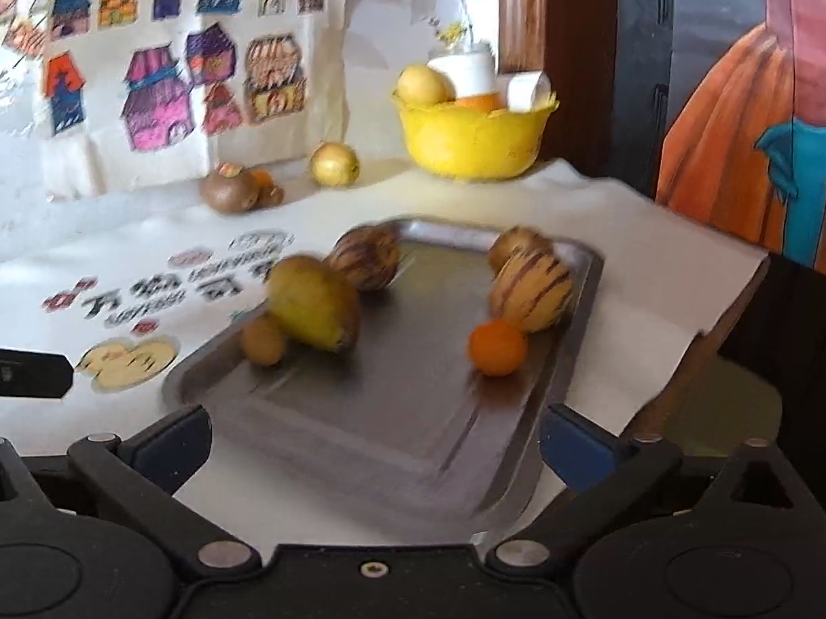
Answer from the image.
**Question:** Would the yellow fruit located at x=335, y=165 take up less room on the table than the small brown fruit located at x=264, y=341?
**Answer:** No

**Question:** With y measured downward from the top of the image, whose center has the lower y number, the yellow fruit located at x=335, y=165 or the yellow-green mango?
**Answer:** The yellow fruit

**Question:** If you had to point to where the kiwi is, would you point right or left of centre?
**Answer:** Left

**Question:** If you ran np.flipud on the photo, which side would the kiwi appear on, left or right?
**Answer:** Left

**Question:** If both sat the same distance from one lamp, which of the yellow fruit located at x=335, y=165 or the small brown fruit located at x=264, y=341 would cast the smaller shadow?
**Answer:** The small brown fruit

